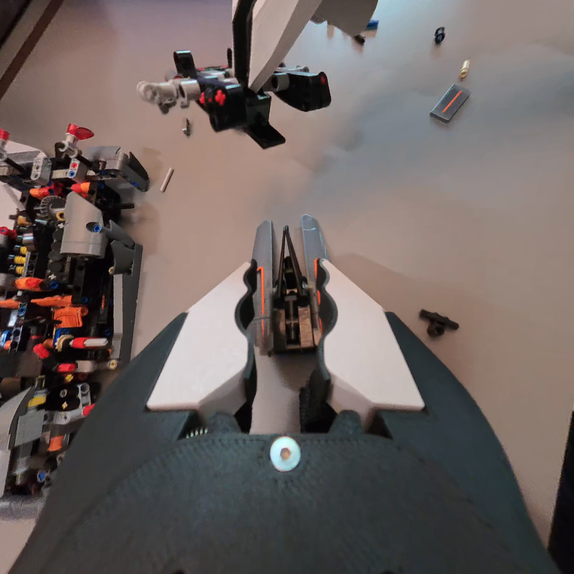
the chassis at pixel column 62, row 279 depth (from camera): 17.7 centimetres
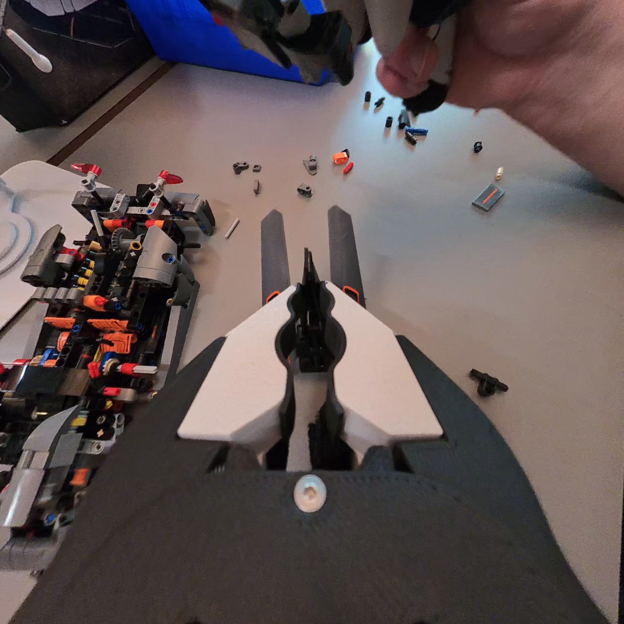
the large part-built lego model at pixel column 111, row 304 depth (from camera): 18.1 centimetres
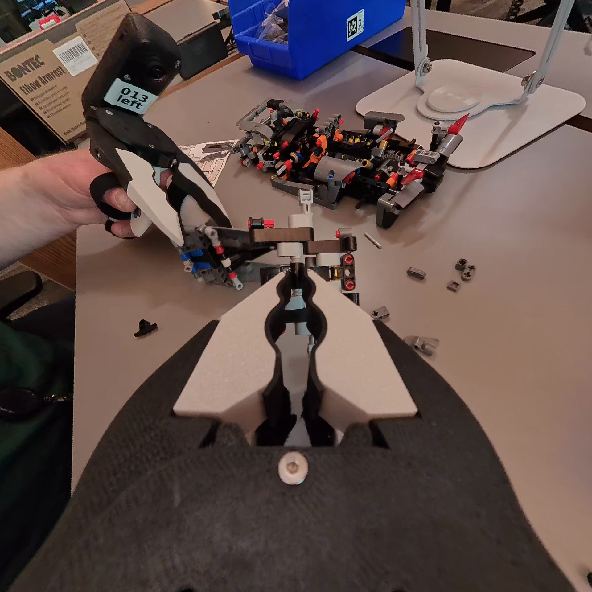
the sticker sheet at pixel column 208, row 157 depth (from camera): 40.7 centimetres
